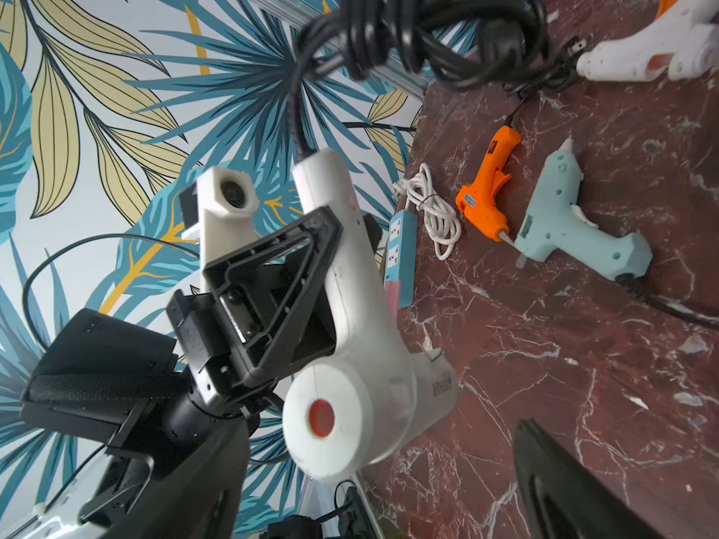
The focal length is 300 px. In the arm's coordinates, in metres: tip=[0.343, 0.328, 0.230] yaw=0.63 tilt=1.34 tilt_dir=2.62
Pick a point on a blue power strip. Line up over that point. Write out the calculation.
Blue power strip: at (400, 247)
Where the gripper would land: (694, 473)
Gap right in the picture ≈ -0.235 m
Gap up in the picture ≈ 0.314 m
Picture right, in the arm's axes = (cos(yaw), sin(yaw)) = (cos(0.63), sin(0.63)) = (0.808, 0.589)
Picture up, in the arm's axes = (-sin(yaw), cos(yaw)) = (-0.589, 0.808)
Move = gap right × picture right + gap up × picture up = -0.235 × (0.808, 0.589) + 0.314 × (-0.589, 0.808) = (-0.375, 0.115) m
New position = tip + move = (0.343, 0.328) + (-0.375, 0.115) = (-0.032, 0.443) m
Distance to move = √((-0.375)² + 0.115²) = 0.392 m
Lined up already (within 0.02 m)? 0.392 ≥ 0.02, so no
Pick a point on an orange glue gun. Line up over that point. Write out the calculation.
Orange glue gun: at (485, 187)
Where the gripper would land: (694, 473)
Gap right in the picture ≈ -0.058 m
Gap up in the picture ≈ 0.282 m
Picture right, in the arm's axes = (cos(yaw), sin(yaw)) = (cos(0.63), sin(0.63)) = (0.808, 0.589)
Picture up, in the arm's axes = (-sin(yaw), cos(yaw)) = (-0.589, 0.808)
Move = gap right × picture right + gap up × picture up = -0.058 × (0.808, 0.589) + 0.282 × (-0.589, 0.808) = (-0.213, 0.194) m
New position = tip + move = (0.343, 0.328) + (-0.213, 0.194) = (0.130, 0.522) m
Distance to move = √((-0.213)² + 0.194²) = 0.288 m
Lined up already (within 0.02 m)? 0.288 ≥ 0.02, so no
